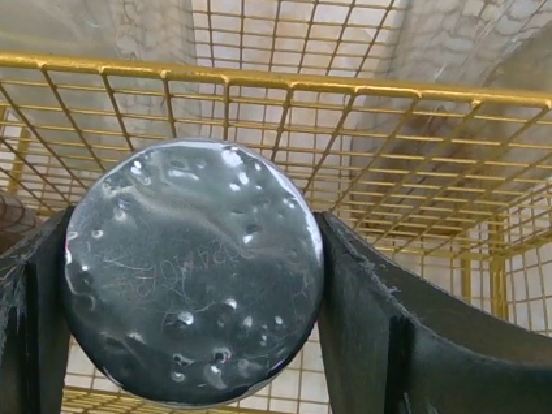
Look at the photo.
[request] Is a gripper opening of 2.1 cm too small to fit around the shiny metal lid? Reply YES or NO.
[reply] YES
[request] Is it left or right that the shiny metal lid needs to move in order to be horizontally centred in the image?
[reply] right
